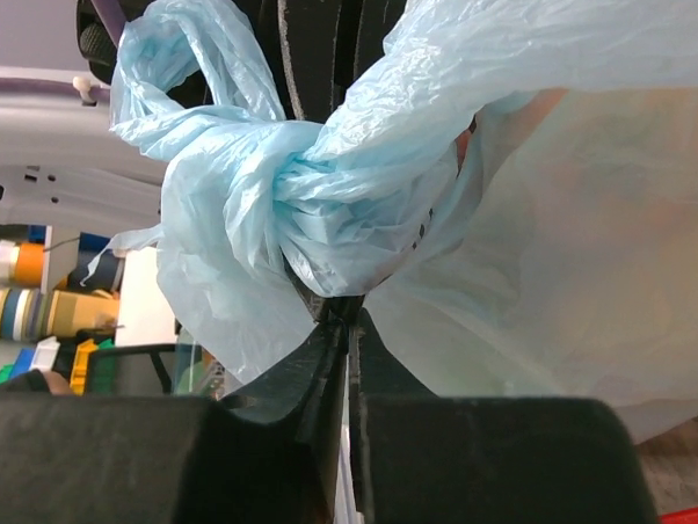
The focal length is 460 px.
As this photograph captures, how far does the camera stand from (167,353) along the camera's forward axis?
199.1 cm

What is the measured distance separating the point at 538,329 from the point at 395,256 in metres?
0.109

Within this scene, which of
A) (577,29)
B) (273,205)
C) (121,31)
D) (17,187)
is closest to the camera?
(577,29)

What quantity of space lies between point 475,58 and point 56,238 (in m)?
0.996

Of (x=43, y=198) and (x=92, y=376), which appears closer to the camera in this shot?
(x=43, y=198)

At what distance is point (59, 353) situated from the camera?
2197 mm

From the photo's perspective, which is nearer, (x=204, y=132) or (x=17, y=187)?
(x=204, y=132)

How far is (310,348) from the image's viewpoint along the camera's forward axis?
10.4cm

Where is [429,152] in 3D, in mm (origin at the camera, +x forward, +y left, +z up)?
(112, -20, 27)

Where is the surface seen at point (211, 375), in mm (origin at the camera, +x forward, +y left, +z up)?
(938, 279, -230)

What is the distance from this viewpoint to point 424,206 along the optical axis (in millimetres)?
126

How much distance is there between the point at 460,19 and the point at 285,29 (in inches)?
2.49

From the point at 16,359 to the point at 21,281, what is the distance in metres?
0.467

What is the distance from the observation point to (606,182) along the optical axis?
0.601 feet

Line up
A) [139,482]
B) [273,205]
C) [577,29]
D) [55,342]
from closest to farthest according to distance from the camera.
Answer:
1. [139,482]
2. [577,29]
3. [273,205]
4. [55,342]

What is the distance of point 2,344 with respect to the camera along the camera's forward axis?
2.270 metres

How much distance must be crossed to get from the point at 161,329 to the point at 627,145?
228.1cm

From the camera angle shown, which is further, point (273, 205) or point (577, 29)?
point (273, 205)

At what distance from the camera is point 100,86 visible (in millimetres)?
280

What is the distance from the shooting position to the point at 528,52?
0.094 meters

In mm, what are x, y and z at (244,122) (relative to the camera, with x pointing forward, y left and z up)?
(145, 33, 44)

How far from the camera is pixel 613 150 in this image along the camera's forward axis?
0.591 ft

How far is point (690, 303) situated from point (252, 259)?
166 mm
